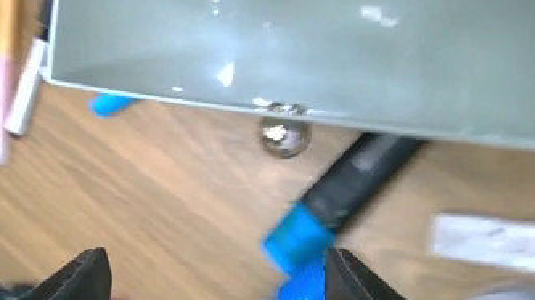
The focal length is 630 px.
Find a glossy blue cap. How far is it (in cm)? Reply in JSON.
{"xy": [298, 241], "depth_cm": 31.6}
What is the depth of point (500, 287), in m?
0.285
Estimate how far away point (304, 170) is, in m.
0.331
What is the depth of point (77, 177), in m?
0.411
